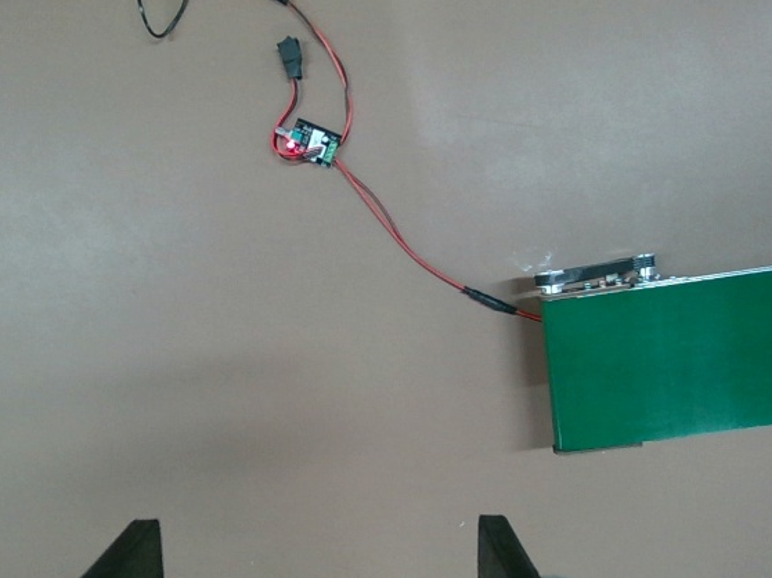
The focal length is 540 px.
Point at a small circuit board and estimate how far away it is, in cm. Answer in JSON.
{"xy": [314, 137], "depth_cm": 54.1}
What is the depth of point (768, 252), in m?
0.55
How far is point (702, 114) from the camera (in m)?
0.53
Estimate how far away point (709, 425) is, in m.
0.50
